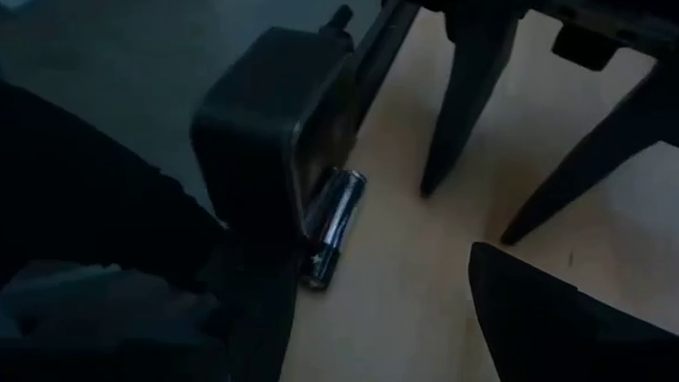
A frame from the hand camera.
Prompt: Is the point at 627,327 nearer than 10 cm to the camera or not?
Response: Yes

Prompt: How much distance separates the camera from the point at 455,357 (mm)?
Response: 105

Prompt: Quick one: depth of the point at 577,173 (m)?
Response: 0.116

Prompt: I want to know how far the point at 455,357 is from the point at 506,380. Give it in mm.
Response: 23

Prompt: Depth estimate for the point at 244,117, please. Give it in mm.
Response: 83

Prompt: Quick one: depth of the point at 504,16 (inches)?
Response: 4.8

